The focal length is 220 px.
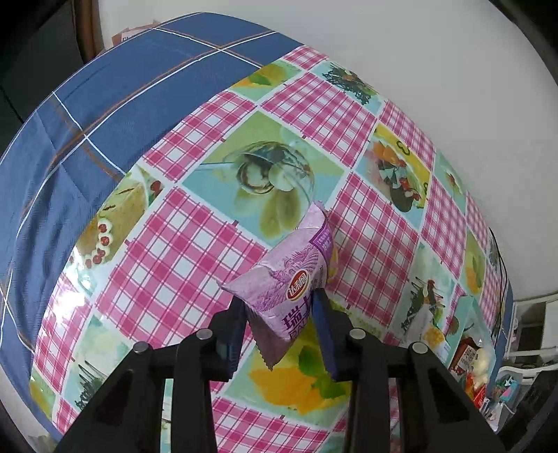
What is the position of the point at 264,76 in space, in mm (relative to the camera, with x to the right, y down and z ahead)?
(-18, -210, 217)

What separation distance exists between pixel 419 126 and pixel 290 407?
0.454 m

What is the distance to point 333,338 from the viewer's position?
0.242ft

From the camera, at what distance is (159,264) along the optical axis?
145 mm

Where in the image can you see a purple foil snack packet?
[291,275]

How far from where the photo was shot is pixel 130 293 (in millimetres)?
132

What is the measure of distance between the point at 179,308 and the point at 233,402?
8.9 cm

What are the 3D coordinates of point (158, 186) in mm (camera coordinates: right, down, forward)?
(-101, -45, 156)

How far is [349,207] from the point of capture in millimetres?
205

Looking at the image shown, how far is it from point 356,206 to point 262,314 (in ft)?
0.515

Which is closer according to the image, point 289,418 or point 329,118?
point 289,418

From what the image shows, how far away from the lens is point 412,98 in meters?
0.257

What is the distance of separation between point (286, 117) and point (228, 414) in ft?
0.956

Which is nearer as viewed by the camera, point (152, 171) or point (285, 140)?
point (152, 171)

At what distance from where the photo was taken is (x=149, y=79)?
0.174m

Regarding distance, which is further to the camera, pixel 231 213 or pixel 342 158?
pixel 342 158

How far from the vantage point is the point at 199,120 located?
0.180 metres

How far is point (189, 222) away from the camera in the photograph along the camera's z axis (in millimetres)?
158
